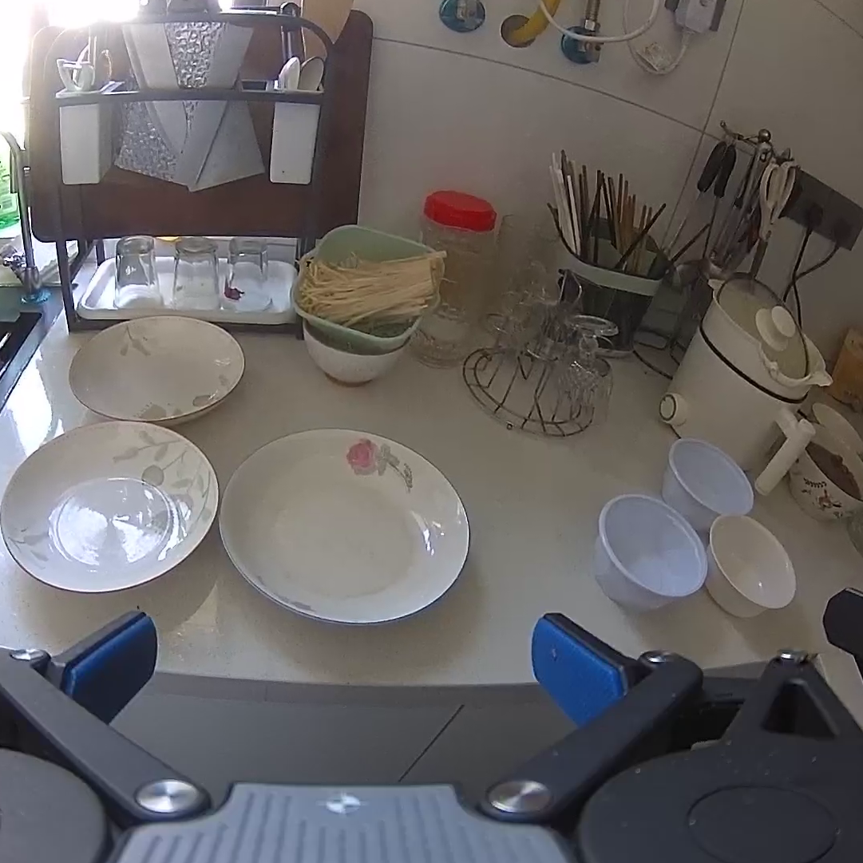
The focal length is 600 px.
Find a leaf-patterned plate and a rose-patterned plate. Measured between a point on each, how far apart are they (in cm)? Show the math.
Leaf-patterned plate: at (109, 506), depth ≈ 48.1 cm
Rose-patterned plate: at (345, 526), depth ≈ 50.0 cm
Difference across the image ≈ 20.0 cm
Depth difference = 50.0 - 48.1 = 1.9 cm
Straight-line distance = √(difference across the image² + depth difference²) = √(20.0² + 1.9²) = 20.1 cm
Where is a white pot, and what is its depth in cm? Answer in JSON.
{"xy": [746, 370], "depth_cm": 56.0}
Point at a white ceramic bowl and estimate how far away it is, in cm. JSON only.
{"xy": [750, 564], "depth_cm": 52.7}
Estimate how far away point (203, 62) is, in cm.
45.7
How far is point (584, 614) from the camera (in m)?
0.478
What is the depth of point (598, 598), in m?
0.491
